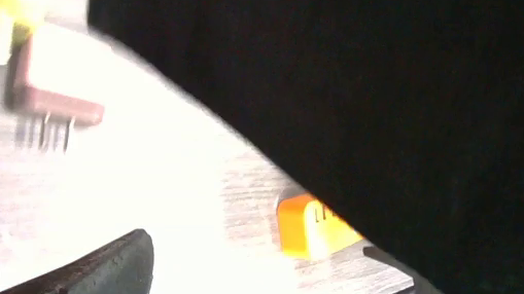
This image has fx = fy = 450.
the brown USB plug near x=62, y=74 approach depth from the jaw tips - 11 centimeters.
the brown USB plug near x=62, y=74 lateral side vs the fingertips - Left.
